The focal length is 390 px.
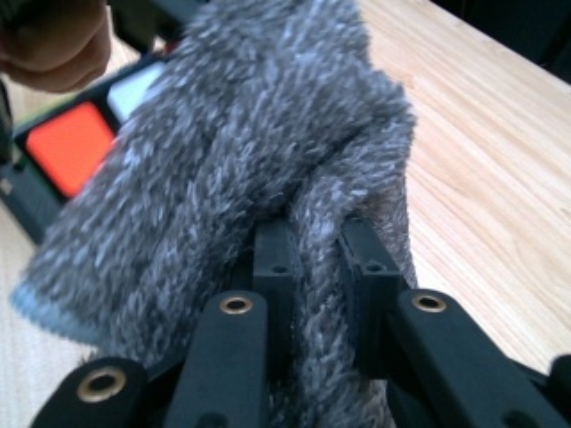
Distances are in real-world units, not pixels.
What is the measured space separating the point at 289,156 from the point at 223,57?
2.6cm

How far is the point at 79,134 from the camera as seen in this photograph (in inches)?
4.37

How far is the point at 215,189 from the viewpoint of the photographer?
8.3 centimetres

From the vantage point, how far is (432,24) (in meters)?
0.488

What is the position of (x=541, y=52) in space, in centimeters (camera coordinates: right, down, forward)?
(88.6, -56.0, 135.0)

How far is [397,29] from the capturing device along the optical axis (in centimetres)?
46.7

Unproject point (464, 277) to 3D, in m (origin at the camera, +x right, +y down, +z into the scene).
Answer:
(0.111, 0.039, 0.241)

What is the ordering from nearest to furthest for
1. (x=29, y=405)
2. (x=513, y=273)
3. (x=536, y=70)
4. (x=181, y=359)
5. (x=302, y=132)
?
1. (x=181, y=359)
2. (x=302, y=132)
3. (x=29, y=405)
4. (x=513, y=273)
5. (x=536, y=70)

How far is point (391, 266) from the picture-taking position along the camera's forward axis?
0.075m

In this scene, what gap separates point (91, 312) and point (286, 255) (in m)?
0.042

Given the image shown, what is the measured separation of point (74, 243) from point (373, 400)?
6.9 centimetres

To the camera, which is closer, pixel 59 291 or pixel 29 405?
pixel 59 291

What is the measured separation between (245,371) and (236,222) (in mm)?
39

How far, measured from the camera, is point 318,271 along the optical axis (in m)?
0.084

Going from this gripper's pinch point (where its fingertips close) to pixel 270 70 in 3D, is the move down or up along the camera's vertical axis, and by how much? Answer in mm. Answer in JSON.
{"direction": "up", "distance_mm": 39}

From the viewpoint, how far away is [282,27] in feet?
0.293

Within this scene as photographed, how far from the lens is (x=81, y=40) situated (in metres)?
0.149

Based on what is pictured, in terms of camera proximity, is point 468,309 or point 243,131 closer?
point 243,131

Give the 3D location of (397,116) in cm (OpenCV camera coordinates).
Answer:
(2.9, -2.5, 10.1)

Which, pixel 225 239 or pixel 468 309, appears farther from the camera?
pixel 468 309

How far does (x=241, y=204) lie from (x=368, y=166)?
0.108 ft

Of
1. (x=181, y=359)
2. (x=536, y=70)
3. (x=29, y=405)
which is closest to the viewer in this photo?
(x=181, y=359)

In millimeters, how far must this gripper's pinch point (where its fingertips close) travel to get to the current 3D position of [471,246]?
187

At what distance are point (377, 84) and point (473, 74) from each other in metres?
0.384

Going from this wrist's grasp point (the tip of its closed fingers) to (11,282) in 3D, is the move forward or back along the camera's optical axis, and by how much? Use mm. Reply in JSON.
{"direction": "forward", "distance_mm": 90}

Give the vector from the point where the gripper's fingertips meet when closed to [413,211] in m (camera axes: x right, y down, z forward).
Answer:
(0.082, -0.008, 0.160)

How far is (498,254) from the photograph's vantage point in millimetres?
257
